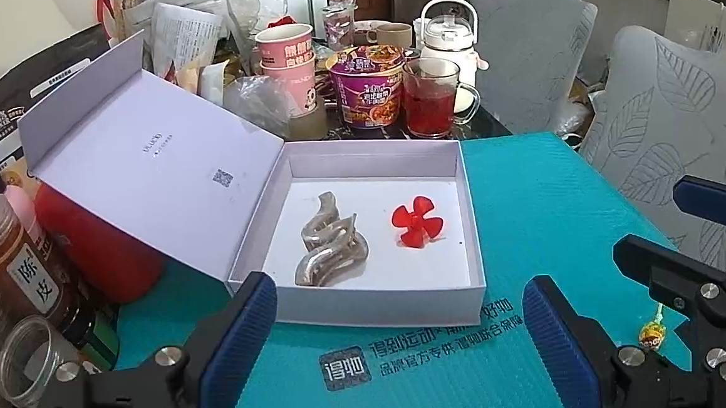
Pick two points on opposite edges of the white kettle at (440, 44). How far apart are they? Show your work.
True size ≈ 9.5 cm
Edges: (421, 49), (477, 37)
Size in pixels = sqrt((477 - 421)^2 + (49 - 37)^2) = 57 px
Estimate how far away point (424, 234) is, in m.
0.41
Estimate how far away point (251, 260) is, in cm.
35.1
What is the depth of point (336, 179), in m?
0.49
